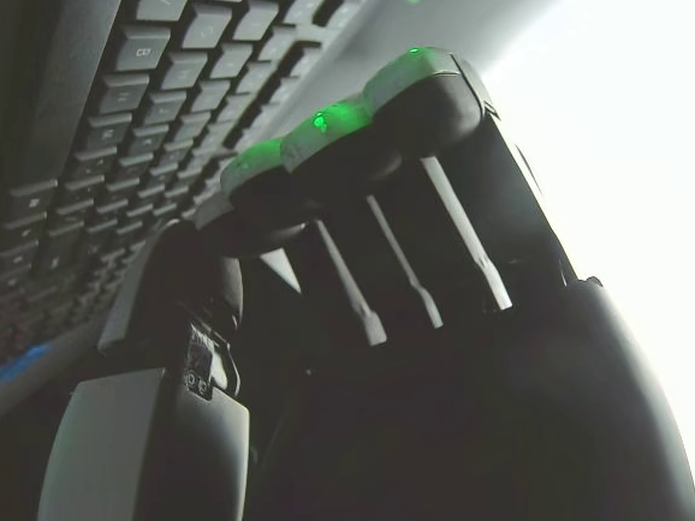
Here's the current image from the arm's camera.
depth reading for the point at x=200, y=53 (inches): 5.6
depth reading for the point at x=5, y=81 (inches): 4.4
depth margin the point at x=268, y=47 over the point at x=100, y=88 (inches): 1.4
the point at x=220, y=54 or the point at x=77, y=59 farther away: point at x=220, y=54
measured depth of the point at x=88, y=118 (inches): 5.4
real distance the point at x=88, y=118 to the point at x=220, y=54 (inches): 1.9
